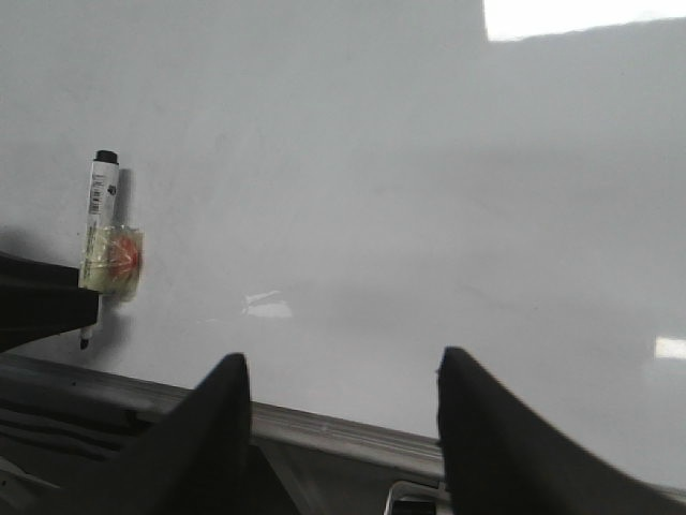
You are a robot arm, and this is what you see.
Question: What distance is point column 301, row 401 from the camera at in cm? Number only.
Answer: 31.7

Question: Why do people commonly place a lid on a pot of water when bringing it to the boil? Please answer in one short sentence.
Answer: A lid retains heat, so the water boils sooner.

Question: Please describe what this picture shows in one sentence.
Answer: A pale, glossy surface fills most of the view, with a white marker wrapped in yellowish tape near a dark pointed object at the left and two dark, blurred gripper fingers at the bottom.

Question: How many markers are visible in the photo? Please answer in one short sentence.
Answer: There is one marker visible.

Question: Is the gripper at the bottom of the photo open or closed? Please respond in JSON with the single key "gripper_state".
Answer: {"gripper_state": "open"}

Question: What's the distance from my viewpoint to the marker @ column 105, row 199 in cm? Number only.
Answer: 36.7

